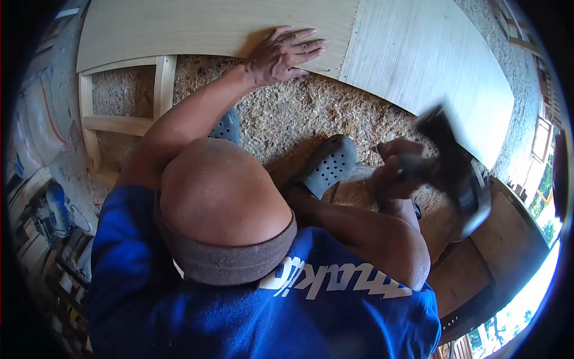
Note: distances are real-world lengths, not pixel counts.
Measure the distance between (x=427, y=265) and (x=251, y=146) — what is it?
1.629 ft

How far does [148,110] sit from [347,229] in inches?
25.26

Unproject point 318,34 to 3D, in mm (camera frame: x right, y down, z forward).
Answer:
(69, -306, 305)

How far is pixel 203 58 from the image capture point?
37.0cm

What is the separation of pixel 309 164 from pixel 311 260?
14.29 inches

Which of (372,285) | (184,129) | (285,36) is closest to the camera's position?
(372,285)

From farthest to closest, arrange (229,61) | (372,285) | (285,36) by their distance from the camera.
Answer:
(229,61) > (285,36) > (372,285)

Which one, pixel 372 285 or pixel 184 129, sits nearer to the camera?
pixel 372 285

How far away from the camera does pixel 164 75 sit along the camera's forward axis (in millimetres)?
334

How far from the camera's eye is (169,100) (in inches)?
16.00

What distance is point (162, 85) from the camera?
0.35m

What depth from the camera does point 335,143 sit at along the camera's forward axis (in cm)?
48.1

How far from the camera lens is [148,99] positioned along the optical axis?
417 millimetres

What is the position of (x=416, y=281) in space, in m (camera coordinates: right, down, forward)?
(0.151, 0.122, 0.147)

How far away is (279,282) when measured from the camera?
0.13 metres

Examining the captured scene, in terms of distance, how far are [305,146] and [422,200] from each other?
60.8 centimetres

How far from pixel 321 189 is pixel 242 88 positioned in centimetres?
33.1

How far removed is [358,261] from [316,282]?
2.27 inches

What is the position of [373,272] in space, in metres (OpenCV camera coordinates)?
(0.097, 0.108, 0.168)

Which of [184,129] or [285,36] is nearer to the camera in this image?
[184,129]

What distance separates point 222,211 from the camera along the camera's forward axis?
4.07 inches

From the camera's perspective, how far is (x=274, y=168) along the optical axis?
566mm
